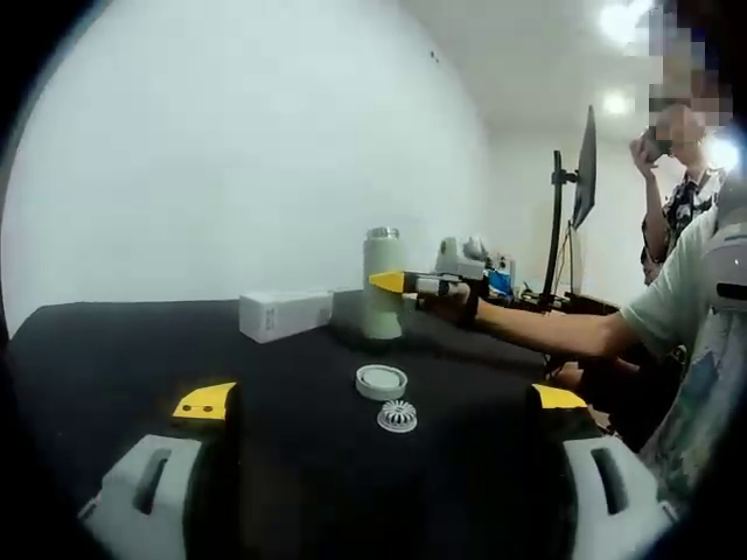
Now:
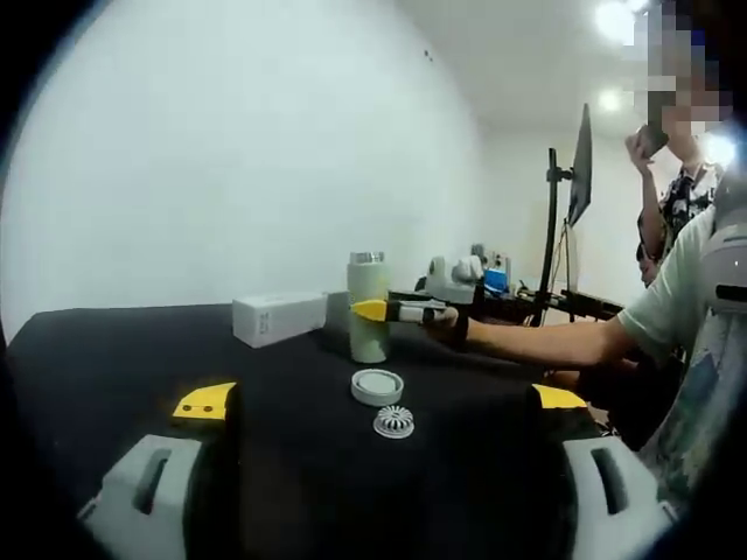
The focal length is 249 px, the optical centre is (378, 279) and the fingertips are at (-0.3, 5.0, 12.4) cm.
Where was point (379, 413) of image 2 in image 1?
[383, 407]
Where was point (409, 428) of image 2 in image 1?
[412, 423]
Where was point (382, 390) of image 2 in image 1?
[386, 385]
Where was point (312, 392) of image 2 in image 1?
[318, 386]
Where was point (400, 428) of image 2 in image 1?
[404, 422]
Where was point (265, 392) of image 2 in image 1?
[267, 390]
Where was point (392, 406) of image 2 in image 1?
[395, 401]
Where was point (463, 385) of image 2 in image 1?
[466, 381]
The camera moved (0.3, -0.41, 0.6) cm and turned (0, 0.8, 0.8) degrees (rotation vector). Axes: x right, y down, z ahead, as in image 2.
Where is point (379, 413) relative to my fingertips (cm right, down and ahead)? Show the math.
Match in image 1: (383, 407)
Lens distortion: small
Corrected for the turn = (383, 407) rotated by (0, -0.8, -0.8) degrees = (381, 407)
Shift in y = 407 - 413 = -6 px, too small to triangulate
Depth ≈ 22.3 cm
Right of the camera ≈ 0.1 cm
Down from the camera ≈ 13.4 cm
From the fingertips = (right, down, depth) - fingertips = (0.1, 13.4, 22.3) - (-0.3, 5.0, 12.4) = (0.4, 8.4, 9.9) cm
Would the fingertips close on that exact spot? no
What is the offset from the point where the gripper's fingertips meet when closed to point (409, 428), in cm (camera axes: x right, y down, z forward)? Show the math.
Match in image 1: (412, 423)
Lens distortion: too large to triangulate
Depth ≈ 21.3 cm
Right of the camera ≈ 3.0 cm
Down from the camera ≈ 14.7 cm
From the fingertips = (right, down, depth) - fingertips = (3.0, 14.7, 21.3) - (-0.3, 5.0, 12.4) = (3.3, 9.7, 8.9) cm
Would the fingertips close on that exact spot? no
